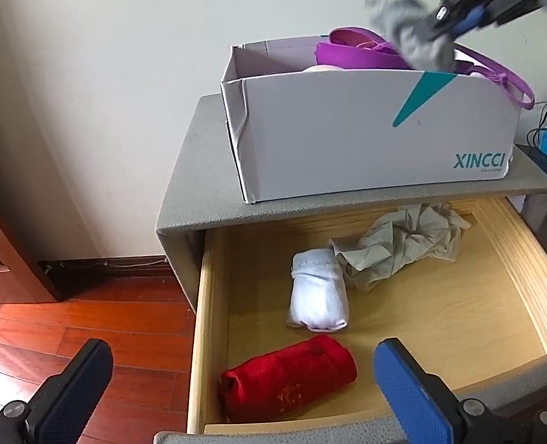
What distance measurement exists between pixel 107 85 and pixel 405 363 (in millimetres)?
749

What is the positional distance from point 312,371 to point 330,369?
0.059 feet

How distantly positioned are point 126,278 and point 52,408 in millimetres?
1005

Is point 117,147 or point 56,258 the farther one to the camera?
point 56,258

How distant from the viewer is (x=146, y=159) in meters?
0.718

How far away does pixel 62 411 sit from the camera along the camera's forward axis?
6.6cm

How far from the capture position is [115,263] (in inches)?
36.50

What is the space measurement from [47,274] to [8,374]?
16.63 inches

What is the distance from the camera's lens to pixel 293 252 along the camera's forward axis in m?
0.426

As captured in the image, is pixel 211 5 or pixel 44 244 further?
pixel 44 244

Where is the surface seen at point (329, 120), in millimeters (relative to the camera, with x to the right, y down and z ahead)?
(47, -83, 248)

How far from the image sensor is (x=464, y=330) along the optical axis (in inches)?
12.24

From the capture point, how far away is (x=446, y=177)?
0.287m

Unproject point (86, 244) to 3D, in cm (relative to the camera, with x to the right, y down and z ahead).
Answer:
(-60.6, 6.5, 89.7)

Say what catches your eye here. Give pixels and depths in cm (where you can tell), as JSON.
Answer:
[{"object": "white roll", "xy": [320, 291], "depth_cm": 31.0}, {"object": "crumpled pale cloth", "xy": [398, 245], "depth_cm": 35.9}, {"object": "drawer", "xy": [517, 261]}, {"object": "red roll", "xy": [286, 378], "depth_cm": 23.7}, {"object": "grey bedside cabinet", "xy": [193, 189], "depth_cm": 31.6}, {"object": "white cardboard box", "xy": [348, 133], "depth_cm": 25.5}]

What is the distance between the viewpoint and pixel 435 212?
0.390m

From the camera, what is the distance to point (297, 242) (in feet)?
1.430

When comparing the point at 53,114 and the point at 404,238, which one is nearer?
the point at 404,238
